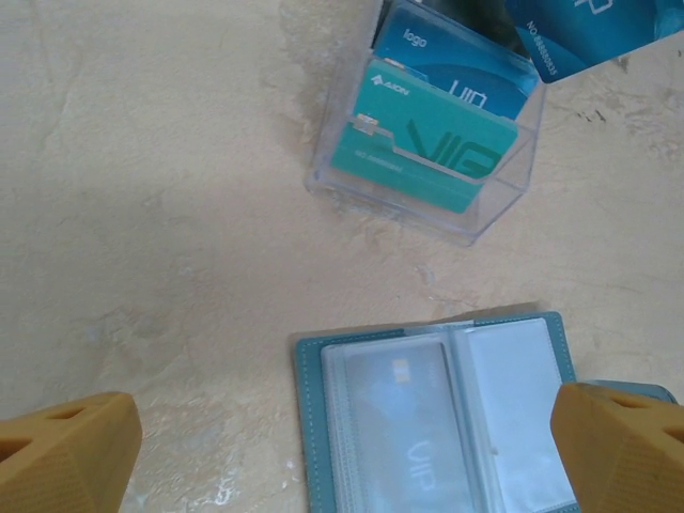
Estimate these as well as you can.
The in-plane displacement between the gripper axis and the blue credit card at pixel <583, 27> amounts to 10 centimetres right and 8 centimetres up.
In the gripper's forward direction, the gap from the tips to the blue credit card at pixel <583, 27> measures 13 centimetres.
